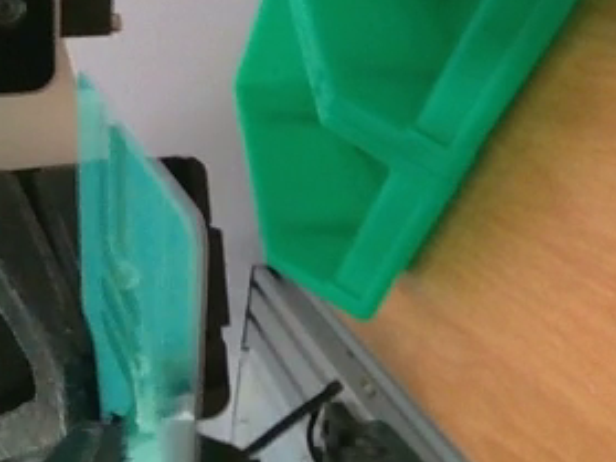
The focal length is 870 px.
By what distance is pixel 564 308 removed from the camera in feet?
1.205

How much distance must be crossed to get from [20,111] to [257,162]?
0.330m

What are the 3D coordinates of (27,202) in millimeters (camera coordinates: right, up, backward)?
(-59, 6, -178)

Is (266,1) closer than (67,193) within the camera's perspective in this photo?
No

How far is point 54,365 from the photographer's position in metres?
0.135

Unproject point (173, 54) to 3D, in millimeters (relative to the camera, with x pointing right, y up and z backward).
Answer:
(-108, 142, -682)

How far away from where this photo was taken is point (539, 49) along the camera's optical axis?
34.7cm

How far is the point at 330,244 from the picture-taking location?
49.7 cm

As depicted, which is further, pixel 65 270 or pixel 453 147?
pixel 453 147

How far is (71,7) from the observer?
19.7 centimetres

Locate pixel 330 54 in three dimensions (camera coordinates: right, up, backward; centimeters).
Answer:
(1.0, 8.4, -41.0)

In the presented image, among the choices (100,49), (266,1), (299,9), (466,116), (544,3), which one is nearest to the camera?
(544,3)

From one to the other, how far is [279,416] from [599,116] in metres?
0.414

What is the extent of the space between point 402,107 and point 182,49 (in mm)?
331

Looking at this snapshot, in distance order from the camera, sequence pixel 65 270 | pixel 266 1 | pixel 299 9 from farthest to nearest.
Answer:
pixel 266 1
pixel 299 9
pixel 65 270

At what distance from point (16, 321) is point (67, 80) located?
0.241ft

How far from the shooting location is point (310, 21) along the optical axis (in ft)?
1.394

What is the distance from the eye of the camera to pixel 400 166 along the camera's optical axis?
15.96 inches

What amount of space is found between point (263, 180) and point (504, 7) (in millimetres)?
215

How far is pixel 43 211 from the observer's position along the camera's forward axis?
0.180 metres

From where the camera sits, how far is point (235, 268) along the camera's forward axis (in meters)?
0.766

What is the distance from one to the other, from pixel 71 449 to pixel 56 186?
0.107 meters

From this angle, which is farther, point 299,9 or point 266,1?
point 266,1
